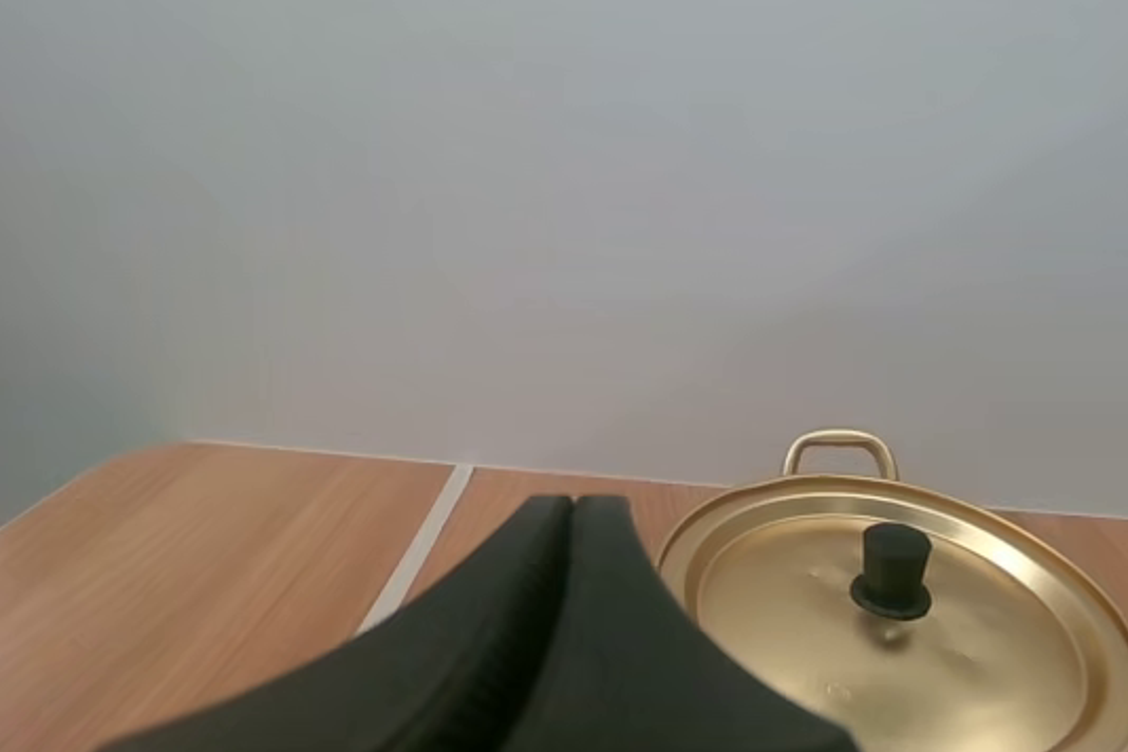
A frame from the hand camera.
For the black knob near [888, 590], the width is 2.0 cm.
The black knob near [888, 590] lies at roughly 28.2 cm from the camera.
